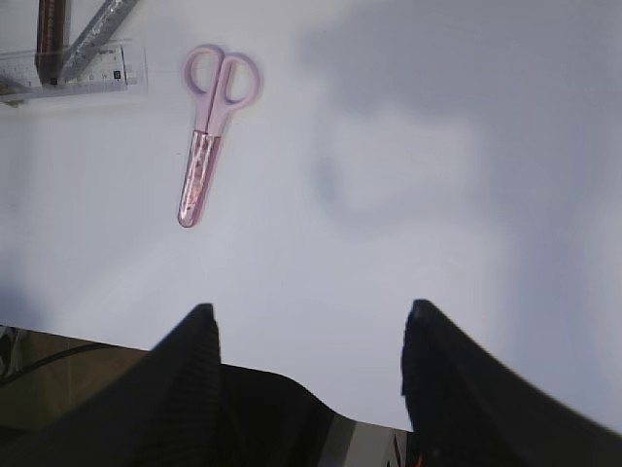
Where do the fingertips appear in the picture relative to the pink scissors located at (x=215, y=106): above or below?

below

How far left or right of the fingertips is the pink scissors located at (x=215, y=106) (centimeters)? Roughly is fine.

6 centimeters to the left

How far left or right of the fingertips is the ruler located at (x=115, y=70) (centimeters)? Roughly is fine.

12 centimeters to the left

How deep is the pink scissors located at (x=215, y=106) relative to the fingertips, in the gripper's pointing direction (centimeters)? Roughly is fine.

22 centimeters

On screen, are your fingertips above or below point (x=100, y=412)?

above

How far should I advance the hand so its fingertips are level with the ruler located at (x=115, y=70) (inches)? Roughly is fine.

9 inches

